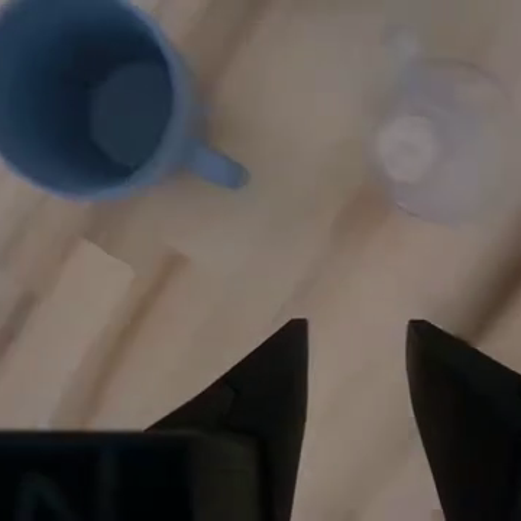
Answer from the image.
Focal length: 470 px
Robot, how far forward along the tool axis is the grey-blue mug from your fingertips? I need it in inches. Digits only.

7.2

how much do we translate the arm in the plane normal to the approach direction to target the grey-blue mug
I need it in inches. Digits only. Use signs: + is right and down.

[-5.7, -2.2]

